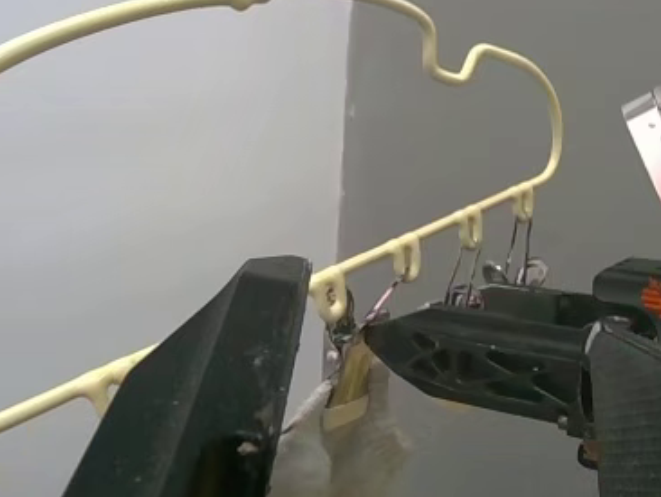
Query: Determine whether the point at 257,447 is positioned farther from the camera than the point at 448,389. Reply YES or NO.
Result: NO
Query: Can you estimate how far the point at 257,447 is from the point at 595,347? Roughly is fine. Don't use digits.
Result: Two inches
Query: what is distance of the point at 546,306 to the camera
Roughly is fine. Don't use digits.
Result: Eight inches
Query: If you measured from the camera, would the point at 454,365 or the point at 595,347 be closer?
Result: The point at 595,347
